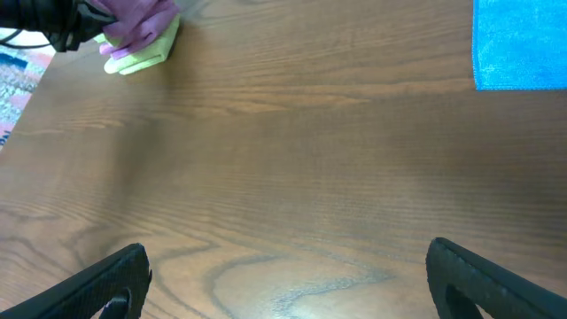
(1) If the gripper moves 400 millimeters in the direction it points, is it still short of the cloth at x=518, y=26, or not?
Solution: No.
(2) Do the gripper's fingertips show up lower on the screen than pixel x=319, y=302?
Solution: No.
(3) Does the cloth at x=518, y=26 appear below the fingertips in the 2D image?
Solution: No.
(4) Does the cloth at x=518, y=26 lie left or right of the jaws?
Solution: Right.
